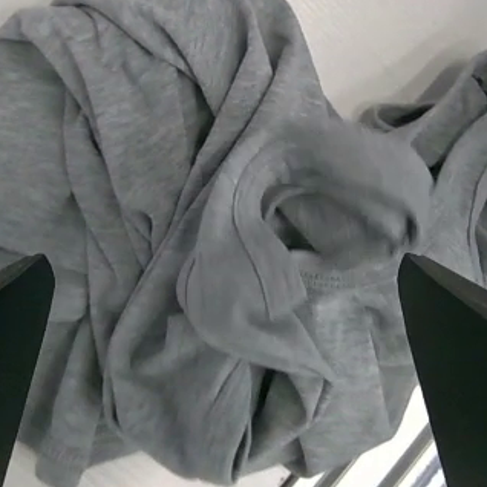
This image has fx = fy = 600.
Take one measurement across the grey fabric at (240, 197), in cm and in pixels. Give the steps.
Actual size ~ 20.3 cm
Edges: (172, 468), (289, 8)
Size in pixels = sqrt((289 - 172)**2 + (468 - 8)**2) = 475 px
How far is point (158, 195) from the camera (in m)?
0.24
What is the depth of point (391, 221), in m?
0.21
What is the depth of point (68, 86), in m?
0.24
